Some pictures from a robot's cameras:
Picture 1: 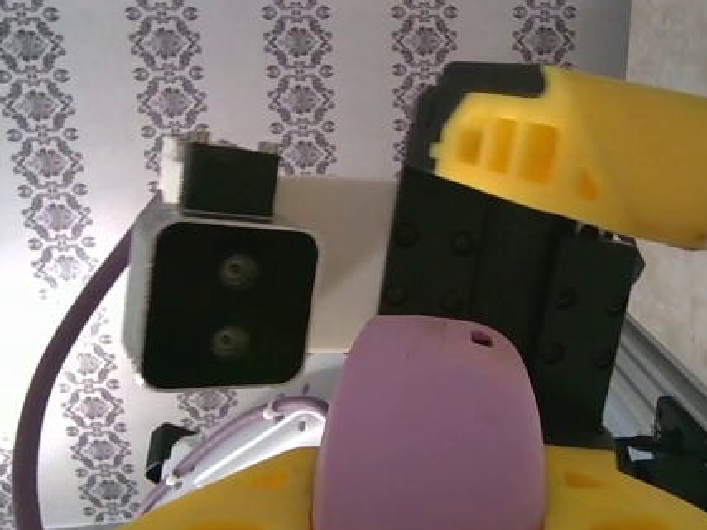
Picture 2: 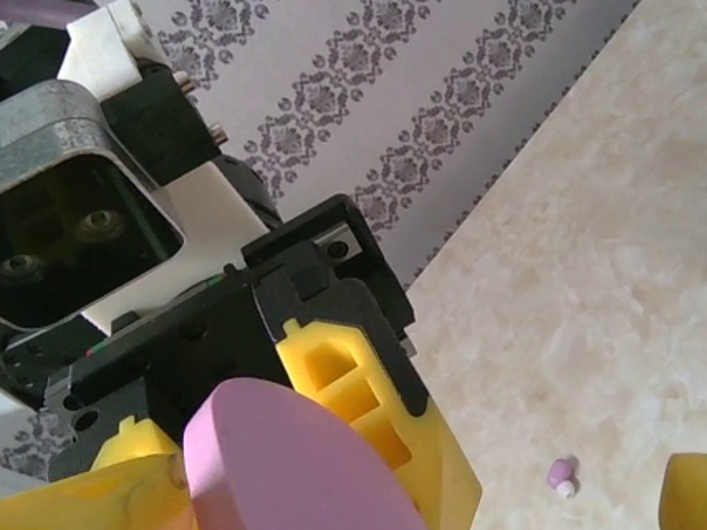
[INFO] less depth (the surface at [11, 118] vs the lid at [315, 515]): The lid at [315, 515]
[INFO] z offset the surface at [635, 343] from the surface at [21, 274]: 33.3 cm
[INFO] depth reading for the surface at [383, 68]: 74.0 cm
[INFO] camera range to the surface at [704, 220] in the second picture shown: 48.1 cm
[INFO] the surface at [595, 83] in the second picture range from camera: 69.9 cm
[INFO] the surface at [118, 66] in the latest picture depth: 14.6 cm
